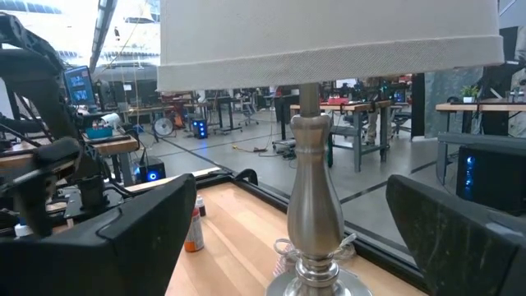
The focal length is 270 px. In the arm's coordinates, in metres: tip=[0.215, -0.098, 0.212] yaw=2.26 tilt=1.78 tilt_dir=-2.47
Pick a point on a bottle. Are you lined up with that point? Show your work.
Bottle: pixel (194, 242)
Going straight down, the gripper lands: below the image
Offset right in the image ≈ -0.149 m
Offset up in the image ≈ 0.338 m
Image right, in the arm's axes = (cos(yaw), sin(yaw)) = (cos(2.26), sin(2.26)) = (-0.636, 0.772)
Image up, in the arm's axes = (-sin(yaw), cos(yaw)) = (-0.772, -0.636)
Move = offset right × image right + offset up × image up = -0.149 × (-0.636, 0.772) + 0.338 × (-0.772, -0.636) = (-0.166, -0.330) m
New position = tip + move = (0.215, -0.098) + (-0.166, -0.330) = (0.049, -0.428) m
Length of the move = √((-0.166)² + (-0.330)²) = 0.369 m
Lined up (within 0.02 m)? 0.369 ≥ 0.02, so no
